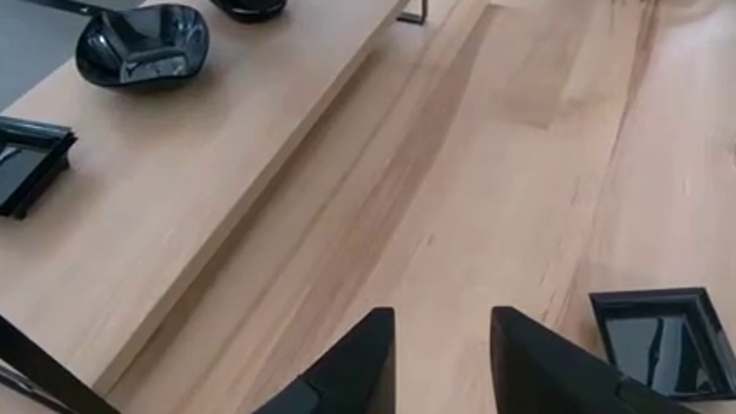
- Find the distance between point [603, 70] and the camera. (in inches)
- 17.4 in.
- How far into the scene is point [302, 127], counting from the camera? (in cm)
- 35.8 cm.
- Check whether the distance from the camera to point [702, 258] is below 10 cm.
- No.
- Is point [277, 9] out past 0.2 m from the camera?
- Yes.
